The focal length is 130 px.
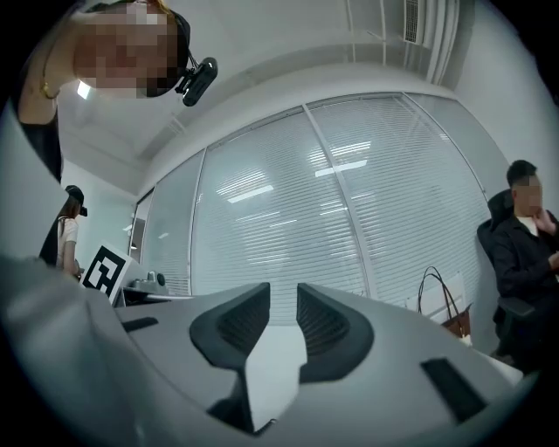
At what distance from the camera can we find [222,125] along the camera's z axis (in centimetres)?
123.6

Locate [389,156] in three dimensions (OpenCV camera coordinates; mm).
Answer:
(643, -381, 614)

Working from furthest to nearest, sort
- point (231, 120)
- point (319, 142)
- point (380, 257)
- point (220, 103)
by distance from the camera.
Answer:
point (220, 103) > point (231, 120) > point (319, 142) > point (380, 257)

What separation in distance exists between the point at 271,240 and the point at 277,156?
573mm

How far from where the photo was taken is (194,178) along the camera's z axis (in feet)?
3.575

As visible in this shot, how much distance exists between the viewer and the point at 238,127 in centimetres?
108.9

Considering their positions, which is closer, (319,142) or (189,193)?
(319,142)

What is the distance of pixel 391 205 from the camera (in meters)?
0.547

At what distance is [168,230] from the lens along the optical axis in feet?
3.282

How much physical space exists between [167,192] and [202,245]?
3.327 feet

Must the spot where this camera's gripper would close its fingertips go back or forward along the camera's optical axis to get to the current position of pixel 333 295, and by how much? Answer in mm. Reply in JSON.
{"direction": "back", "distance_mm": 28}

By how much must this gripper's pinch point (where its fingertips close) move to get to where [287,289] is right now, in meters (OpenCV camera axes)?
(0.032, 0.279, 0.481)

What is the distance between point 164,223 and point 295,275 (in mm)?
1348

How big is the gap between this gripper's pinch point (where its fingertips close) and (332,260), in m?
0.541

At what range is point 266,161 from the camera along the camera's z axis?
0.870 m

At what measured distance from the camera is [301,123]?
2.977 feet

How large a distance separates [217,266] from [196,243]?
0.889 ft

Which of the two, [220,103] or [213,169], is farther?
[220,103]

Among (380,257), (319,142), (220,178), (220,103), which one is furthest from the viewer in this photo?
(220,103)

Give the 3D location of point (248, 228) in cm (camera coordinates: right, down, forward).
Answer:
(-19.8, 4.7, 74.8)

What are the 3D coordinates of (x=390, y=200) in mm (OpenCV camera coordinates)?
(549, -101, 555)

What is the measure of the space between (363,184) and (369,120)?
1.963 feet

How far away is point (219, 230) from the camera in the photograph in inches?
31.68

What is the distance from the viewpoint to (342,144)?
735mm

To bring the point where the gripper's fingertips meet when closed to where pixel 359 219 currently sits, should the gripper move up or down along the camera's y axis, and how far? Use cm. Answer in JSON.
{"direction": "up", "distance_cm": 5.6}

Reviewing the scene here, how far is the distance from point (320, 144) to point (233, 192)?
67.0 centimetres

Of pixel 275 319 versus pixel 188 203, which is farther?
pixel 188 203
